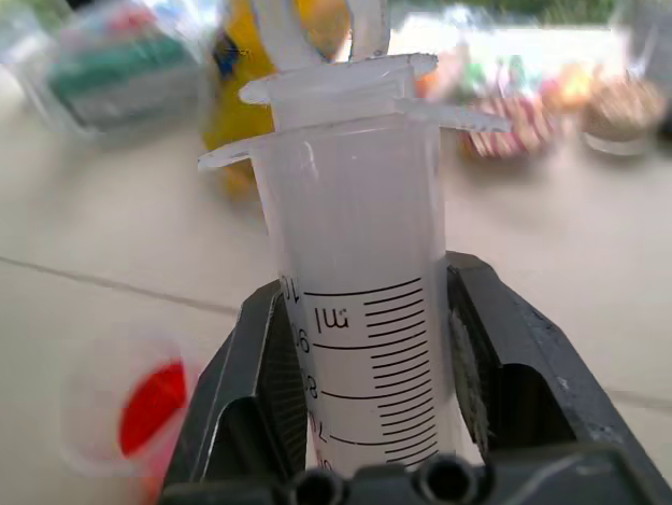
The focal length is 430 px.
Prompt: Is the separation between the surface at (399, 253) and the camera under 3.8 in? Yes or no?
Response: yes

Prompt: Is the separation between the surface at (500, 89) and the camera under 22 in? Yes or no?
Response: yes

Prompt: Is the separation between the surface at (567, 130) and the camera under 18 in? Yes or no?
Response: yes

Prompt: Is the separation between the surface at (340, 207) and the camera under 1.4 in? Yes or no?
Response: no

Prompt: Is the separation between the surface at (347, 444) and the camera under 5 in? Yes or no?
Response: yes

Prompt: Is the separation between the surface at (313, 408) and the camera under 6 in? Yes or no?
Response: yes

